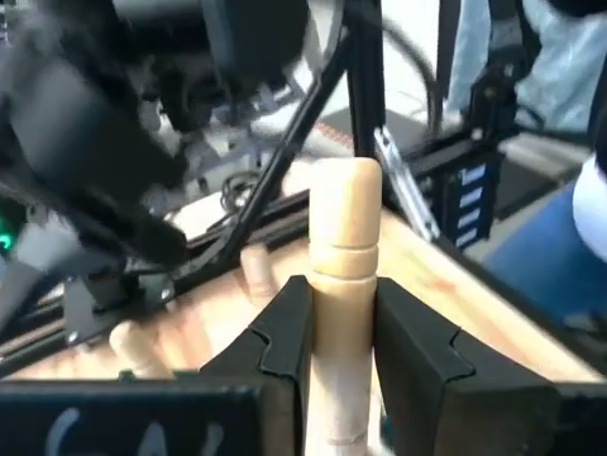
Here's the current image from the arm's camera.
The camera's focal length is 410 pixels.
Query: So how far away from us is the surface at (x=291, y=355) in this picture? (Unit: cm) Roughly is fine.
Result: That's 7 centimeters.
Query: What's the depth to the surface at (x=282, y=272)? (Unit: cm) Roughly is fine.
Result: 52 centimeters, roughly.
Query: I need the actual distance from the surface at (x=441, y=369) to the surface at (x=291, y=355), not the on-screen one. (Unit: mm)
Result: Close to 24 millimeters.
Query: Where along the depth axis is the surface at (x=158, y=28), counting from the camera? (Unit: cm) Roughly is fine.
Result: I'd say 17 centimeters.
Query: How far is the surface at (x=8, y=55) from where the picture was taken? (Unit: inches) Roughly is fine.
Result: The camera is 7 inches from the surface at (x=8, y=55).
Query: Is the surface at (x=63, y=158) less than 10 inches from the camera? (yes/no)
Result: Yes
